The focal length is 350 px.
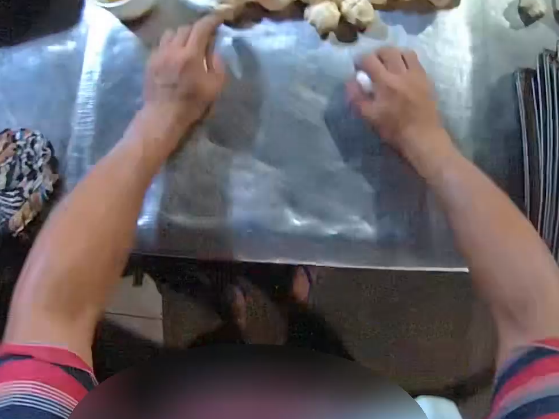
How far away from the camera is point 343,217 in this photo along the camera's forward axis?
1.459ft

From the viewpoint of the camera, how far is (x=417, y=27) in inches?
17.79

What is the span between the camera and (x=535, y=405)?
182mm

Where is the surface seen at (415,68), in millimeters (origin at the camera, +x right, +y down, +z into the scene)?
(167, -175, 387)

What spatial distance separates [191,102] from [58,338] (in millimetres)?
294

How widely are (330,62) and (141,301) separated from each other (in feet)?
4.054

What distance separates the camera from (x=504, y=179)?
0.448m

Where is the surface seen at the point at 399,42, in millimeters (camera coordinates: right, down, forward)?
(172, -242, 447)

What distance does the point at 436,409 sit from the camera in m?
0.181

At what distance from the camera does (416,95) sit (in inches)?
15.04

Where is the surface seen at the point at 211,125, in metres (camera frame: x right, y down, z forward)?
(-0.090, -0.110, 0.452)

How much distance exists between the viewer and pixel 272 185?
450 millimetres

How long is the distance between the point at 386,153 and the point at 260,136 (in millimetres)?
168

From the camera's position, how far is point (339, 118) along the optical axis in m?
0.451

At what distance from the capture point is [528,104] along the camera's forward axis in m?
0.430
